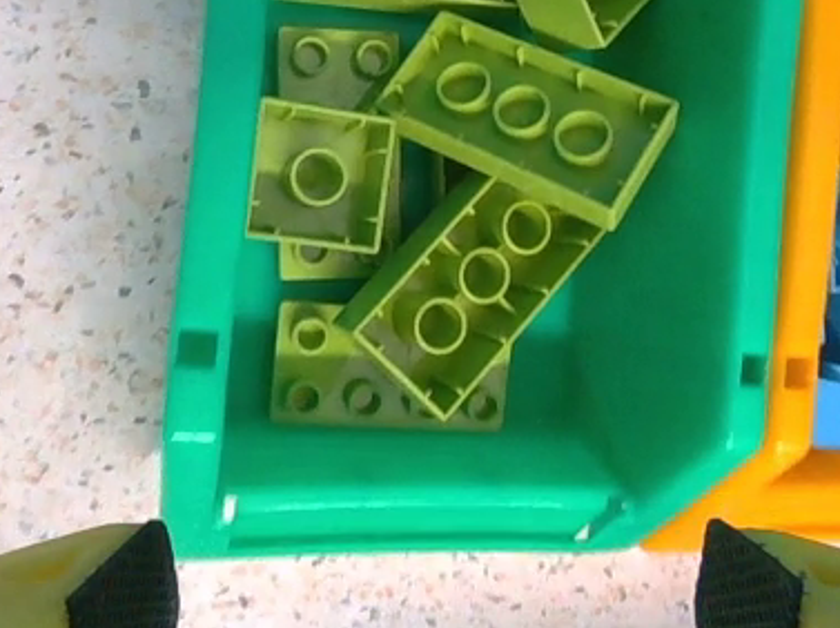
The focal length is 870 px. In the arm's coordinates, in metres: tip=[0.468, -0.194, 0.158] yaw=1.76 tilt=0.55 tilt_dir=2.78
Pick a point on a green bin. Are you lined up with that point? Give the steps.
Green bin: pixel (694, 10)
Going straight down, the gripper lands at: (280, 381)
Error right in the image ≈ 0.089 m
Error up in the image ≈ 0.089 m
Image right, in the arm's axes = (cos(yaw), sin(yaw)) = (cos(1.76), sin(1.76)) = (-0.188, 0.982)
Image up, in the arm's axes = (-sin(yaw), cos(yaw)) = (-0.982, -0.188)
Move = error right * image right + error up * image up = 0.089 * (-0.188, 0.982) + 0.089 * (-0.982, -0.188) = (-0.104, 0.071) m
New position = tip + move = (0.468, -0.194) + (-0.104, 0.071) = (0.364, -0.123) m
Distance to move = sqrt((-0.104)^2 + 0.071^2) = 0.126 m
Lined up (within 0.02 m)? 0.126 >= 0.02, so no
